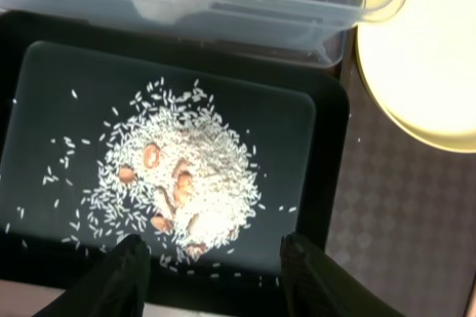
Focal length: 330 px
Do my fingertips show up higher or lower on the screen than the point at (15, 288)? The fingertips are higher in the shot.
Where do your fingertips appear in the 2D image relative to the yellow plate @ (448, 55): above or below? The fingertips appear below the yellow plate @ (448, 55) in the 2D image.
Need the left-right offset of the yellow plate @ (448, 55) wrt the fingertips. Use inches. 8.3 inches to the right, approximately.
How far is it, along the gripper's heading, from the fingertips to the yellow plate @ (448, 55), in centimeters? 22.1 centimeters.
